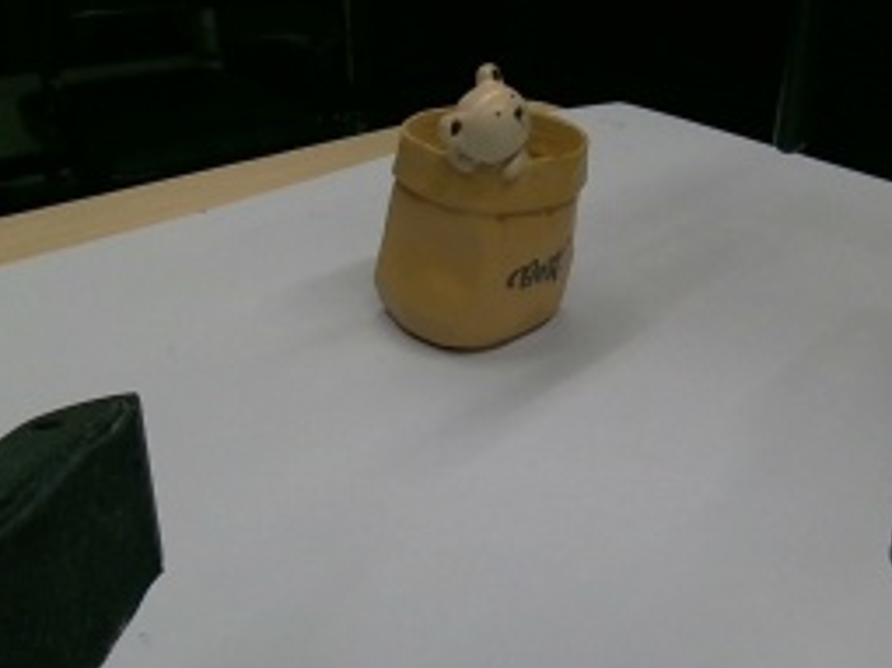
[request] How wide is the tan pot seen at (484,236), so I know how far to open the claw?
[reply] 73 mm.
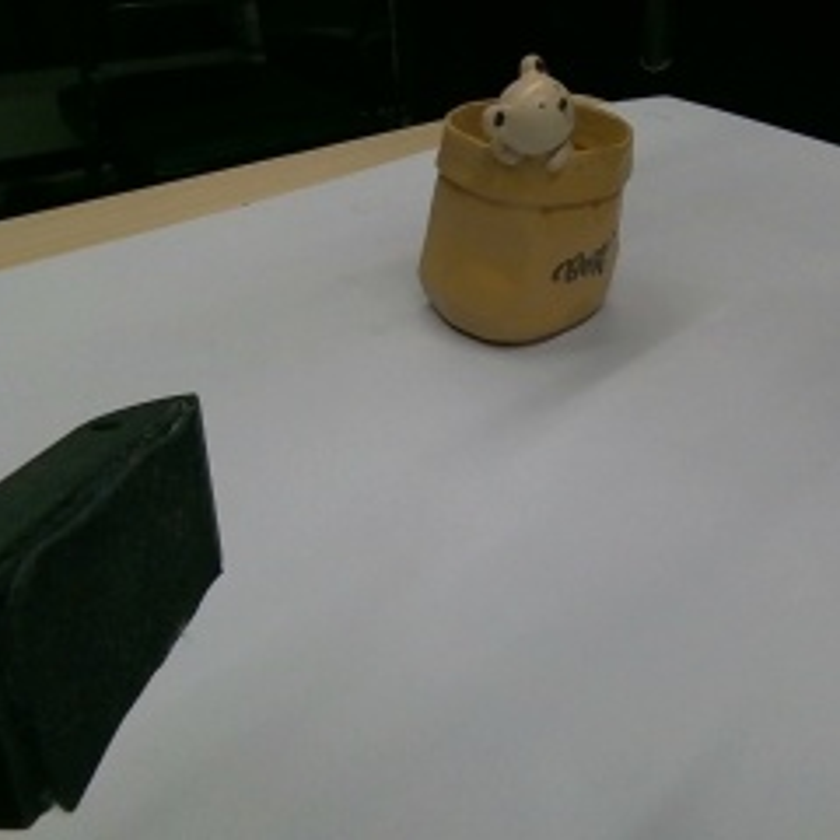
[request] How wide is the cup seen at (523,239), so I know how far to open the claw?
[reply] 71 mm.
